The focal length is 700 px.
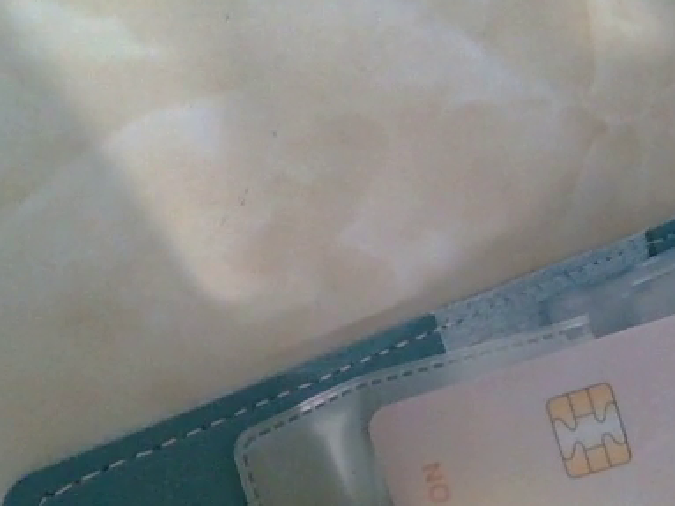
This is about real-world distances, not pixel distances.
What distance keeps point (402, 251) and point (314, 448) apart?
0.030 meters

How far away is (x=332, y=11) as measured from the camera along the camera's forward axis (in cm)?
9.4

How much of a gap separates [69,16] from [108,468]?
0.051m

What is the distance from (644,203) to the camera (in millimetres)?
119

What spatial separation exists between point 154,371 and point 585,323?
0.223ft

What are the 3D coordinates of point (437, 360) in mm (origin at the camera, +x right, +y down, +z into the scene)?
(15, 16, 99)

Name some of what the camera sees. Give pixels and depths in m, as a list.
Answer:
- white VIP card (624, 461): 0.090 m

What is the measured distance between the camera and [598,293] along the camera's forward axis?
11.2 centimetres

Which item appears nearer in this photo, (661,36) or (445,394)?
(445,394)

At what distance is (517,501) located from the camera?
0.092 metres

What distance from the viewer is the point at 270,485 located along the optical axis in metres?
0.088

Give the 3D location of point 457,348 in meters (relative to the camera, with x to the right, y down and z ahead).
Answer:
(0.018, 0.014, 0.100)

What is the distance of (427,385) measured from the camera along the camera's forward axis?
9.9 cm

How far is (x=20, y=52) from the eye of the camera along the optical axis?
0.079m

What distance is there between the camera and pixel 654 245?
0.389 ft

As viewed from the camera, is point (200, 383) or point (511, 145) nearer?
point (200, 383)

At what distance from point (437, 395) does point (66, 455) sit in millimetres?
47
